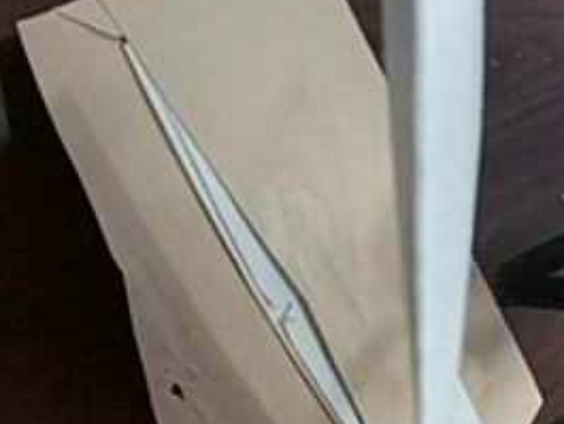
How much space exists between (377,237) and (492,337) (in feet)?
0.24

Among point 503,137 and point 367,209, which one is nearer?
point 367,209

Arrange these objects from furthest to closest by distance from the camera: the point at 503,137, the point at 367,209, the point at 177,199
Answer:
1. the point at 503,137
2. the point at 367,209
3. the point at 177,199

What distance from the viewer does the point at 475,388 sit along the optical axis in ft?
0.87

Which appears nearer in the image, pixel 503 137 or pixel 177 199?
pixel 177 199

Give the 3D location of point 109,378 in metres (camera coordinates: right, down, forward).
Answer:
(-0.046, 0.043, 0.183)

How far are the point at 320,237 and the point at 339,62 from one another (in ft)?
0.21

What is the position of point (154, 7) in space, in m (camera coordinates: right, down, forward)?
(-0.039, -0.060, 0.207)

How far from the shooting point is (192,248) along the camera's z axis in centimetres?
20.2

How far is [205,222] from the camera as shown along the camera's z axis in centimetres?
20.6

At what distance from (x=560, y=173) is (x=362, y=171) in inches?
5.33

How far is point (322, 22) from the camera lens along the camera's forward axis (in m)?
0.25

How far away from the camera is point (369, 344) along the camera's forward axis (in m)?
0.23

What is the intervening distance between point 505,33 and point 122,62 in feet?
0.65

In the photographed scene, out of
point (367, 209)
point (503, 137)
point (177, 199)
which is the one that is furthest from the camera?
point (503, 137)

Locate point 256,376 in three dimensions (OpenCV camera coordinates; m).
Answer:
(-0.008, 0.048, 0.208)

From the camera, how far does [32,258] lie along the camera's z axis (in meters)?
0.18

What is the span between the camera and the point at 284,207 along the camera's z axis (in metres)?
0.22

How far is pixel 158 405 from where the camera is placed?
0.618 feet

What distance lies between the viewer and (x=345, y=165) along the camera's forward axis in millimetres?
243

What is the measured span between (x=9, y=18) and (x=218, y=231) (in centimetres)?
8.4
